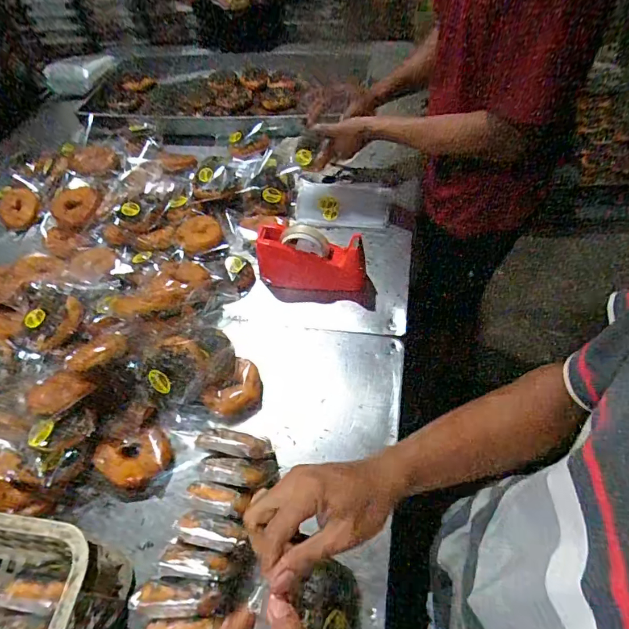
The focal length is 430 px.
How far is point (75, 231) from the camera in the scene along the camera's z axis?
93.0 centimetres

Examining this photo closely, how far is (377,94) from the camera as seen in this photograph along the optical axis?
39.28 inches

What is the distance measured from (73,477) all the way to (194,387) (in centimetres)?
20.4

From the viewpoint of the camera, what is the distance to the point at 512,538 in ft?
1.118

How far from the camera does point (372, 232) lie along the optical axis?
0.906 metres

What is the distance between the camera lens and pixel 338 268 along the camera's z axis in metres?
0.791

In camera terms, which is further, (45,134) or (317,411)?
(45,134)

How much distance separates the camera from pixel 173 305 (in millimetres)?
675

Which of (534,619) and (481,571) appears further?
(481,571)

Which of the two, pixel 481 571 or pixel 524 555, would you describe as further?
pixel 481 571

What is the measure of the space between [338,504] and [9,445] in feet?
1.733

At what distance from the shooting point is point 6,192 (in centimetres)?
102.4

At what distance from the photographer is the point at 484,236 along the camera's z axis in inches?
23.56

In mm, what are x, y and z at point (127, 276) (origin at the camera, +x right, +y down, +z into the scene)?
(-346, -69, 804)

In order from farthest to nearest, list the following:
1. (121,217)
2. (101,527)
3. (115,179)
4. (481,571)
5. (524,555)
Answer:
(115,179), (121,217), (101,527), (481,571), (524,555)

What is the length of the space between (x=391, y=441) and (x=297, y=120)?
32.26 inches

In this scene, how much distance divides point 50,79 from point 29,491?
1.291 metres

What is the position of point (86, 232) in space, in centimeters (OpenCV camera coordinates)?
(-48.5, -17.5, 92.3)

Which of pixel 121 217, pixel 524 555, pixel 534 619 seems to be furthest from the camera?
pixel 121 217

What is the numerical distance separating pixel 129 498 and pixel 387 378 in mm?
431

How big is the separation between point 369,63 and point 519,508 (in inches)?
40.97

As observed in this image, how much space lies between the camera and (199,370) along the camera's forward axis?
666mm

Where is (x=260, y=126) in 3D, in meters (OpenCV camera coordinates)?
(-0.138, -0.482, 1.117)
